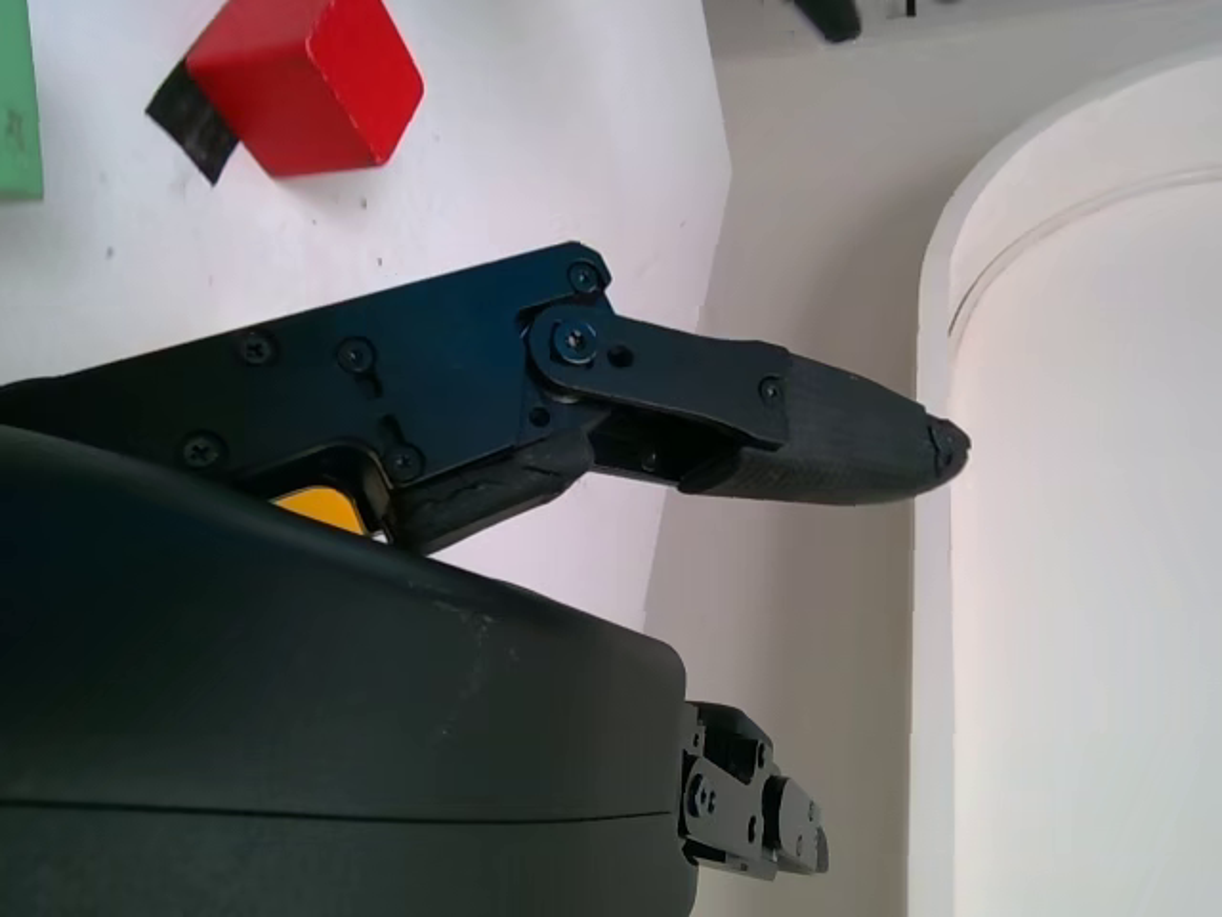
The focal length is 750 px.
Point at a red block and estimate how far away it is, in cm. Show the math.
Location: (304, 79)
Edges: (201, 88), (422, 88)
Apparent size = 422 - 201 = 221 px
Real size ≈ 7.4 cm
Depth = focal length × real size / apparent size = 750 × 7.4 / 221 = 25.1 cm
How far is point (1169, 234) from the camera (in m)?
1.018
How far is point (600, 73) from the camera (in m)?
0.579
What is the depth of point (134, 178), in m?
0.230
